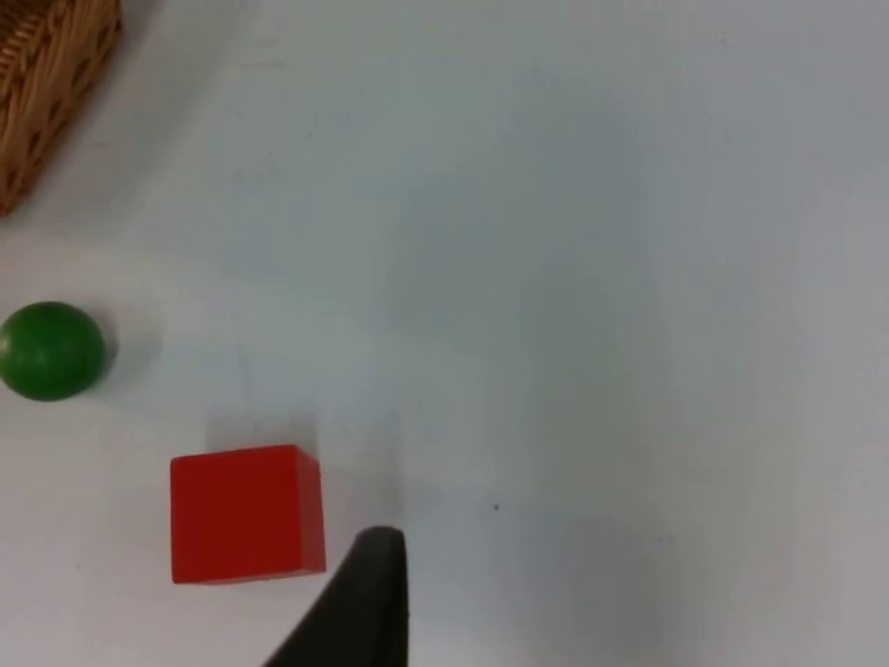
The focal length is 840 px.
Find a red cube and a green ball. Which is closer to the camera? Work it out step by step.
Red cube: at (245, 506), depth: about 32.5 cm
Green ball: at (50, 341), depth: about 36.3 cm
Compare the depths: 32.5 < 36.3
Answer: red cube
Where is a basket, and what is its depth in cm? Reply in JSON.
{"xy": [57, 42], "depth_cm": 37.6}
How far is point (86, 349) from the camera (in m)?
0.372
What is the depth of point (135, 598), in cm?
36.7
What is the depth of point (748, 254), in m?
0.401
